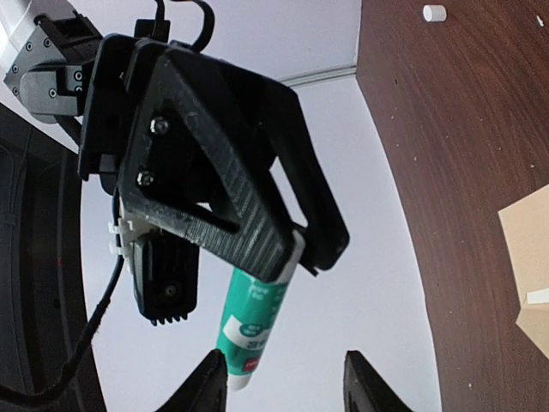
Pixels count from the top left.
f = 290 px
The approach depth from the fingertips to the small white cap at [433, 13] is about 248 mm.
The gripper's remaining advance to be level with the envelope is 128 mm.
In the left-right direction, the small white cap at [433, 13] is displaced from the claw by 166 mm right.
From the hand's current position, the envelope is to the right.
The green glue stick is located 31 mm from the end effector's fingertips.
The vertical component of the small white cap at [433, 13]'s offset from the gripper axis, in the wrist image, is 193 mm up.
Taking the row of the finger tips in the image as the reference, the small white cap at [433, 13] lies above it.
